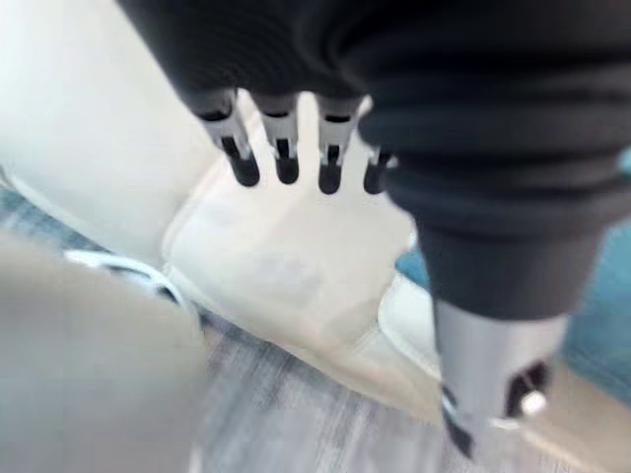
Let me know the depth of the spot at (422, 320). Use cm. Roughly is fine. 26 centimetres.
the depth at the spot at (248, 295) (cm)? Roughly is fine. 26 centimetres.
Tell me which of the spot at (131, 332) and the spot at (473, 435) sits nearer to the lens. The spot at (473, 435).
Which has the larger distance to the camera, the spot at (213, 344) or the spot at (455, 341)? The spot at (213, 344).
